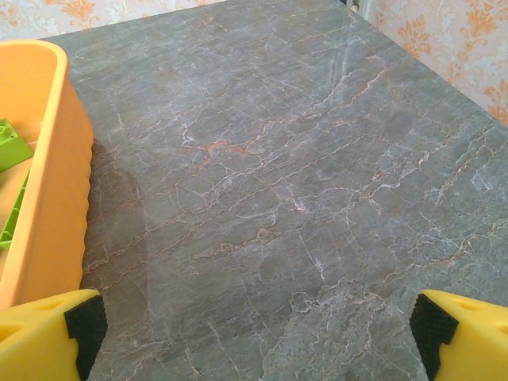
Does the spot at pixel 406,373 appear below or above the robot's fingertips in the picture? Below
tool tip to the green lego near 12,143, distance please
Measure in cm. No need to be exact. 22 centimeters
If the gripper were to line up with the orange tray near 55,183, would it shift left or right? Left
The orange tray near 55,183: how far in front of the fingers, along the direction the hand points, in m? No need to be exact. 0.06 meters
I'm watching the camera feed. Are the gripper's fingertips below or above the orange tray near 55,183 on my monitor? Below
